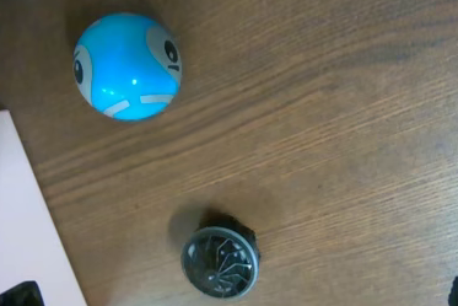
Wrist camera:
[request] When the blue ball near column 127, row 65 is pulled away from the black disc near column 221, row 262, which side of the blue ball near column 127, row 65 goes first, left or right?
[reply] left
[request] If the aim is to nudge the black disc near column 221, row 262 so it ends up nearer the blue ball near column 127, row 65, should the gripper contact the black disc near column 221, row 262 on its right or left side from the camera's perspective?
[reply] right
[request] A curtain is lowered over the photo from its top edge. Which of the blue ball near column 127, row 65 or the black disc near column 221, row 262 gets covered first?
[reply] the blue ball
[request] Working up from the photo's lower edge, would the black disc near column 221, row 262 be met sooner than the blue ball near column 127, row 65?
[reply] yes
